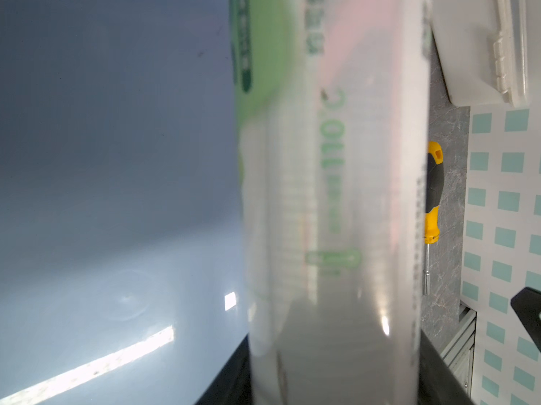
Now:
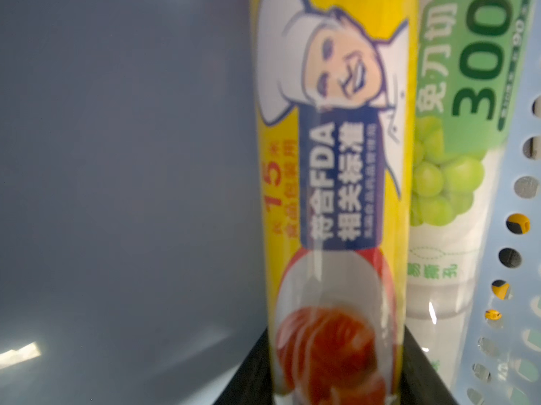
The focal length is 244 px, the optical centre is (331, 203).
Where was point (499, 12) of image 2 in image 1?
out of view
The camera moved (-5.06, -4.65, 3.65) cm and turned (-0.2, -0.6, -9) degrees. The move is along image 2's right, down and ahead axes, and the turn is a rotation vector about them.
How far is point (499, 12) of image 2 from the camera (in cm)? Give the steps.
Match in image 1: out of view, so can't triangulate
Depth ≈ 7.4 cm
